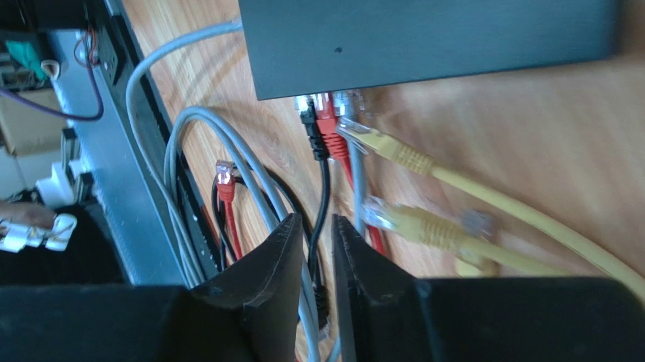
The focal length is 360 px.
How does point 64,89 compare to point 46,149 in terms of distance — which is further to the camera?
point 46,149

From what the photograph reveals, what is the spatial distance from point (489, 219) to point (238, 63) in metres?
0.192

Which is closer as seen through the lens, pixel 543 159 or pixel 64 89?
pixel 543 159

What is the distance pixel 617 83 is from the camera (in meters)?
0.107

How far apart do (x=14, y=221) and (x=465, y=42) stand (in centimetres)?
100.3

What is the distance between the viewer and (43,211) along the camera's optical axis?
829 millimetres

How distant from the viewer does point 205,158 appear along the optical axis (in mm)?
342

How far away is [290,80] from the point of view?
17.7 cm

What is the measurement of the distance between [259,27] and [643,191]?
0.170 m

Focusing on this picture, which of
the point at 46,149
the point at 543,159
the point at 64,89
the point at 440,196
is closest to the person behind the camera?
the point at 543,159

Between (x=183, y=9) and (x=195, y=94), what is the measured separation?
6.9 centimetres

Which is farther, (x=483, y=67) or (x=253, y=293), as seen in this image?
(x=483, y=67)

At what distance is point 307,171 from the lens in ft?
0.757

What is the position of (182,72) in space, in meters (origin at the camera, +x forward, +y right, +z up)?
(0.325, -0.126, 0.098)

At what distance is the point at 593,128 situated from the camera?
0.377 ft

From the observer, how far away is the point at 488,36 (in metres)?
0.106

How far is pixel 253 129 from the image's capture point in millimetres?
265

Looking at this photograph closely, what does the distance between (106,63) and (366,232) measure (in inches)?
16.84

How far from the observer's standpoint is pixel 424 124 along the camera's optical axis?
15.9cm

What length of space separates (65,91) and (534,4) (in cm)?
89.7

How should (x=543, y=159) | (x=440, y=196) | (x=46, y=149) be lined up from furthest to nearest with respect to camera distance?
1. (x=46, y=149)
2. (x=440, y=196)
3. (x=543, y=159)

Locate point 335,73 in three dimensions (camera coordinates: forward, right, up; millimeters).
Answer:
(155, 6, 46)

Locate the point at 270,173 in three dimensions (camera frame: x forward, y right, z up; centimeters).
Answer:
(26.4, -3.8, 0.5)
